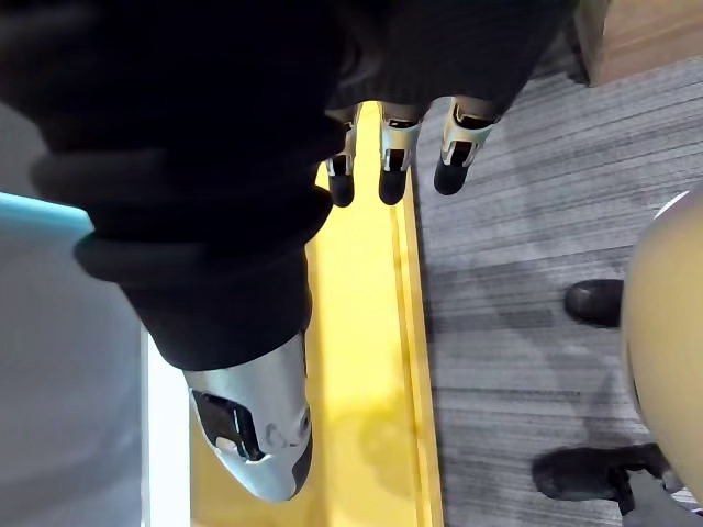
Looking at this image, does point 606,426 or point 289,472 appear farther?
point 606,426

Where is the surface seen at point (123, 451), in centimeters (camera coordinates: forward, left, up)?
(80.2, 53.3, -42.8)

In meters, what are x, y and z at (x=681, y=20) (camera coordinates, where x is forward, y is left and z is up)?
(0.408, -0.433, 0.327)

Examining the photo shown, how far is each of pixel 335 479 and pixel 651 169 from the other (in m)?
0.646

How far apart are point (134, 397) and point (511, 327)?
2.924 ft

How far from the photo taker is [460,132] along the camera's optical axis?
5.04 inches

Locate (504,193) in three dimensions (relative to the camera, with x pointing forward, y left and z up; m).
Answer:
(0.585, -0.282, 0.143)

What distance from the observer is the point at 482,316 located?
0.590 metres

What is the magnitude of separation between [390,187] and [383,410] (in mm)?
372

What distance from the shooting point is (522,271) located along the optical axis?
56.3cm

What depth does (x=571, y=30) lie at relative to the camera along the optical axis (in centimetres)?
55.4

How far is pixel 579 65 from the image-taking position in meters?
0.545

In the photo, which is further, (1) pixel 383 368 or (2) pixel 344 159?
(1) pixel 383 368

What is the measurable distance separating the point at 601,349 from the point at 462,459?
0.950ft

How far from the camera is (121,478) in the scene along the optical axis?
784 millimetres

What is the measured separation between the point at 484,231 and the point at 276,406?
1.974 feet

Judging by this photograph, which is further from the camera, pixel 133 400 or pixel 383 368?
pixel 133 400

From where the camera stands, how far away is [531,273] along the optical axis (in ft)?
1.821

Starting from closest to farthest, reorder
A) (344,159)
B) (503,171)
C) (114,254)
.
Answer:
(114,254)
(344,159)
(503,171)

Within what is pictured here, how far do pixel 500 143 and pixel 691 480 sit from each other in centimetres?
56.9

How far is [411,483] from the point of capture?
0.443 m

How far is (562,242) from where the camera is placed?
0.535 meters

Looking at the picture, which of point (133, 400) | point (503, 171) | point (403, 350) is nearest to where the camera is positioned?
point (403, 350)
